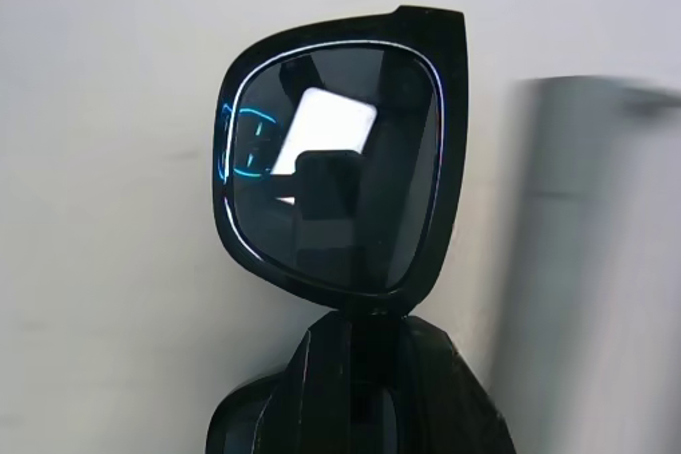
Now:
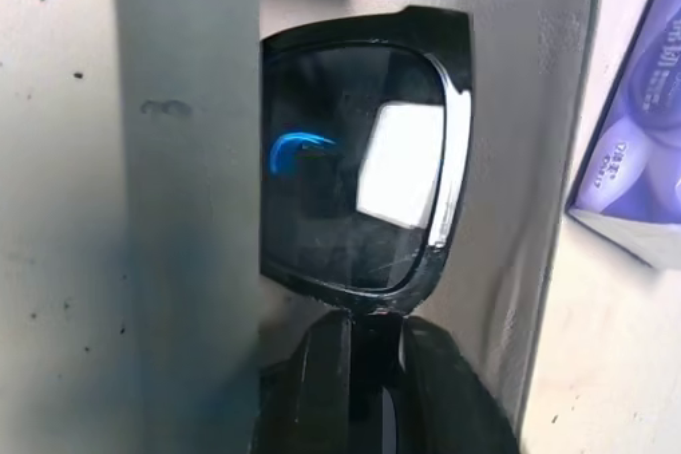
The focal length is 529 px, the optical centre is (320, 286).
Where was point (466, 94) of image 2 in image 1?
moved
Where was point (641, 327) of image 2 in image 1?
out of view
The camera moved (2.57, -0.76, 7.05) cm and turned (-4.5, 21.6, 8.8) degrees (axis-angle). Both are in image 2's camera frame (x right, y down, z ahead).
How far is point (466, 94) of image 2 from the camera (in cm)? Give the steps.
Same point in image 1: it moved, so can't triangulate
Estimated depth ~ 10.8 cm
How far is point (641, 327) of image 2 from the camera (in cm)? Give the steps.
Same point in image 1: out of view, so can't triangulate
Estimated depth ~ 29.5 cm
